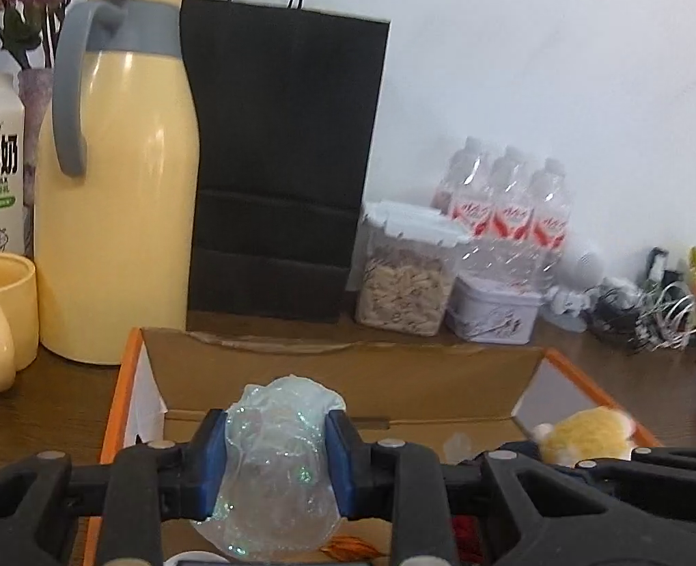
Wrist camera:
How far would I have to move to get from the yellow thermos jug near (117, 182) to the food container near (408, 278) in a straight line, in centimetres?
32.1 cm
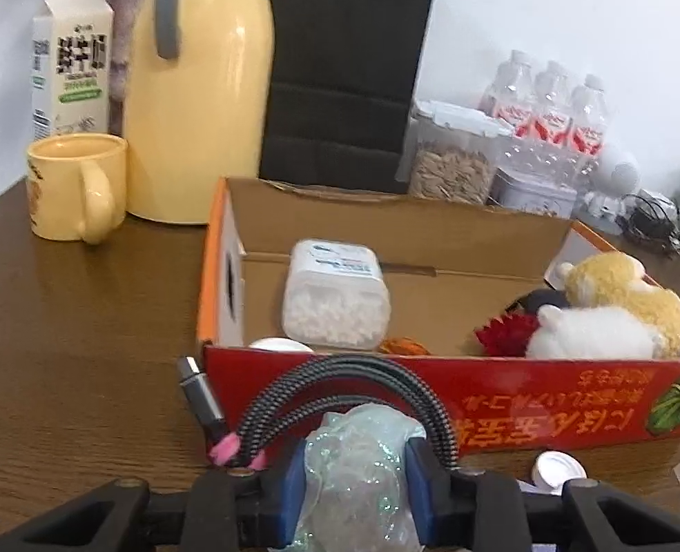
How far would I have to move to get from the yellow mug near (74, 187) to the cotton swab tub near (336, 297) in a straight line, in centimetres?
24.7 cm
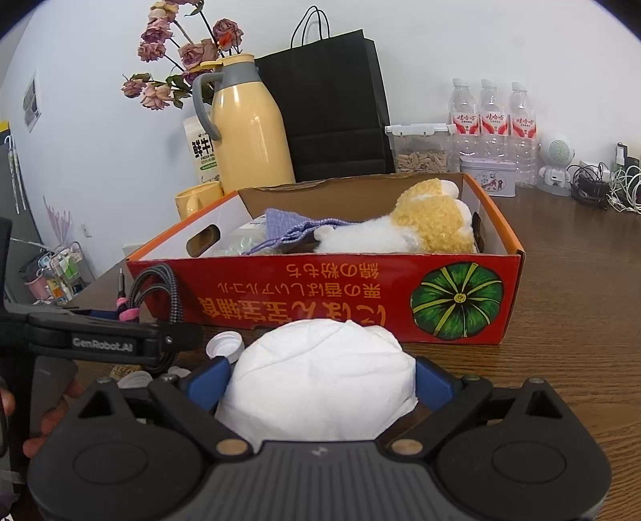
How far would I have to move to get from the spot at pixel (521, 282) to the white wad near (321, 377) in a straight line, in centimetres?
22.9 cm
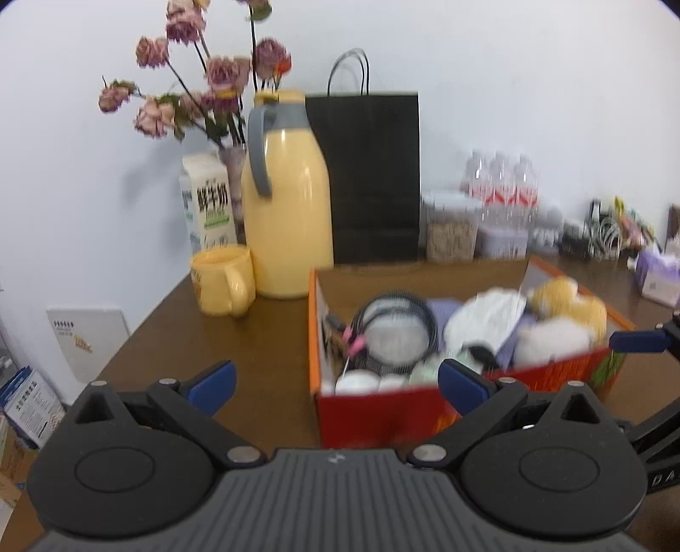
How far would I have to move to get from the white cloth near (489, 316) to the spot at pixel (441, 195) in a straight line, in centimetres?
37.4 cm
